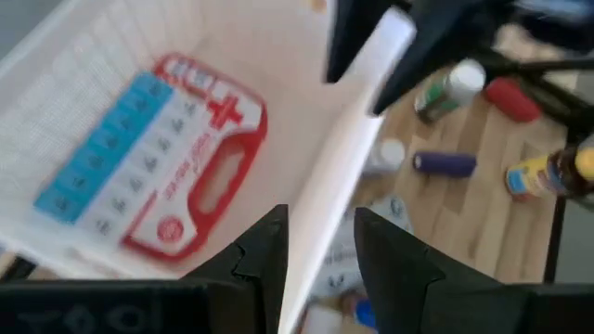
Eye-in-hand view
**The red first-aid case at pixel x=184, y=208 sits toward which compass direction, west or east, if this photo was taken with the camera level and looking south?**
east

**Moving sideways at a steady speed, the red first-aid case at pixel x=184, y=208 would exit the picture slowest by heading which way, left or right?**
right

